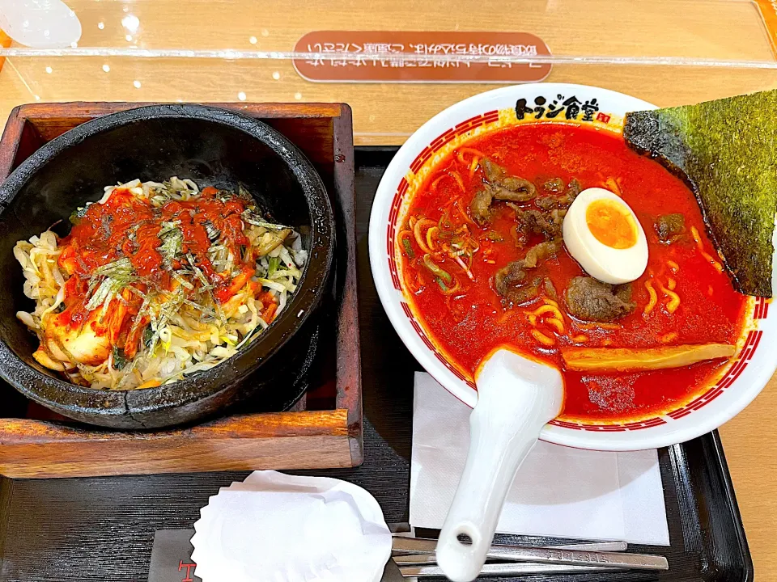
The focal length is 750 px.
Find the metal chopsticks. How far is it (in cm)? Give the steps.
Pixel: (530, 558)
Endpoints: (392, 551), (666, 561)
Size in pixels = √((666 - 392)² + (561 - 551)²) = 274 px
Physical size ≈ 12.4 cm
Distance from the camera = focal length × physical size / size in pixels = 750 × 12.4 / 274 = 33.9 cm
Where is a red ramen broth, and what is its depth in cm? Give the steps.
Pixel: (533, 330)
Endpoints: (412, 201), (735, 342)
Size in pixels = √((735 - 412)² + (342 - 201)²) = 352 px
Physical size ≈ 18.1 cm
Distance from the camera = focal length × physical size / size in pixels = 750 × 18.1 / 352 = 38.6 cm
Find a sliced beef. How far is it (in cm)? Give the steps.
Pixel: (598, 299)
Endpoints: (564, 295), (635, 305)
Size in pixels = √((635 - 564)² + (305 - 295)²) = 72 px
Physical size ≈ 3.6 cm
Distance from the camera = focal length × physical size / size in pixels = 750 × 3.6 / 72 = 37.5 cm
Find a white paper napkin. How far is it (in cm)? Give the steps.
Pixel: (537, 483)
Endpoints: (413, 447), (665, 517)
Size in pixels = √((665 - 413)² + (517 - 447)²) = 262 px
Physical size ≈ 12.4 cm
Distance from the camera = focal length × physical size / size in pixels = 750 × 12.4 / 262 = 35.5 cm
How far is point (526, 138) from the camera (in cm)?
42.7
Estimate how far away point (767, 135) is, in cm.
38.7
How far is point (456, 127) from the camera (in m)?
0.417
